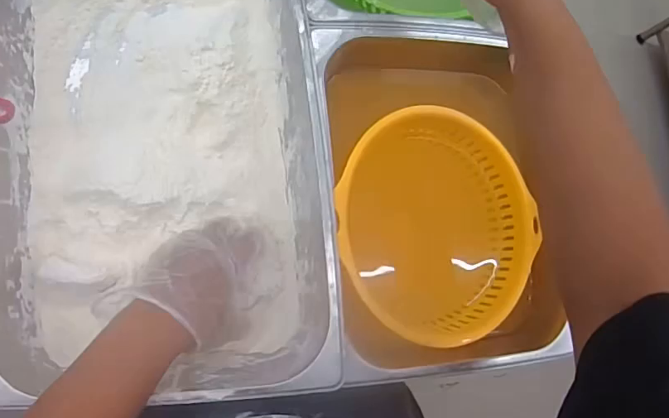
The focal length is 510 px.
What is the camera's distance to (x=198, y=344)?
1.280 ft

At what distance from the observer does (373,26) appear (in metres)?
0.475

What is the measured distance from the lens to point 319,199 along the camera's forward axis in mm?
433

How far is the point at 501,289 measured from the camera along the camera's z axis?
51.6cm

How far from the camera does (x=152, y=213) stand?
0.499 m

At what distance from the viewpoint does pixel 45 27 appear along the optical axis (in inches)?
20.53

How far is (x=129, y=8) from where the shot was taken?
1.835 ft

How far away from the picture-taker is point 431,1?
0.519m

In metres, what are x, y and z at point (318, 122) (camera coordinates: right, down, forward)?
(-0.013, -0.075, 0.443)

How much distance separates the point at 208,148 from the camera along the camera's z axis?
0.536 meters
